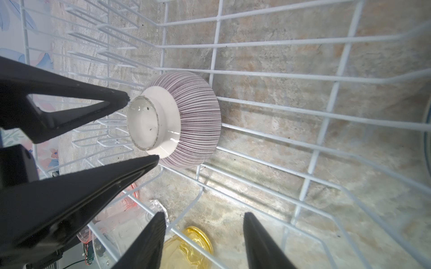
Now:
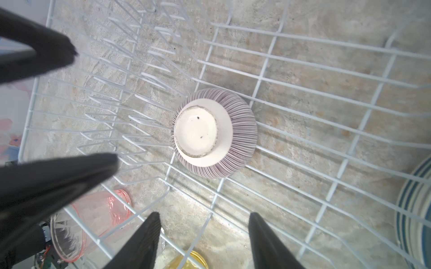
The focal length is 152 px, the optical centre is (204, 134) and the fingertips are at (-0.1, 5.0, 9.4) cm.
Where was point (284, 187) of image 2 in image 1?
[272, 142]
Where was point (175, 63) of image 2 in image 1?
[146, 40]
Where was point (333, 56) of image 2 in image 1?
out of view
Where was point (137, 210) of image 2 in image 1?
[143, 195]
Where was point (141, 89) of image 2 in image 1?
[124, 78]
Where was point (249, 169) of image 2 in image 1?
[232, 130]
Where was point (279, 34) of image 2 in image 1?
out of view
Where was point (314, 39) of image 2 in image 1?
out of view
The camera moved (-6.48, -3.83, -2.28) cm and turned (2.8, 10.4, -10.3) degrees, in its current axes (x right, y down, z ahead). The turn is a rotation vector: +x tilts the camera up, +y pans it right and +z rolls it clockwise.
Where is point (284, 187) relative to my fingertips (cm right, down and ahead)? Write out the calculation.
Same point in image 1: (272, 142)
Lens distortion: small
With the camera's turn undone = (272, 142) rotated by (-2.8, -10.4, 10.3) degrees = (238, 158)
Parallax in x = 238 - 284 = -46 px
Pixels from centre = 238 - 204 = 34 px
Depth = (focal length × move right - pixels from centre × move ahead) / parallax = (152 × (-6.48) - 34 × (-2.28)) / (-46) = (-984.96 - (-77.52)) / (-46) = -907.44 / (-46) = 19.7 cm
Right of the camera ≈ 10.5 cm
Down from the camera ≈ 6.6 cm
Offset = (right, down, depth) - fingertips = (10.5, 6.6, 19.7) - (-0.1, 5.0, 9.4) = (10.6, 1.6, 10.3) cm
Is that point where the fingertips would close? no
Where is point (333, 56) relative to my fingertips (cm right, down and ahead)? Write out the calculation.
Same point in image 1: out of view, so can't triangulate
Depth ≈ 18.0 cm
Right of the camera ≈ 15.5 cm
Down from the camera ≈ -8.7 cm
Offset = (right, down, depth) - fingertips = (15.5, -8.7, 18.0) - (-0.1, 5.0, 9.4) = (15.6, -13.7, 8.6) cm
Is that point where the fingertips would close? no
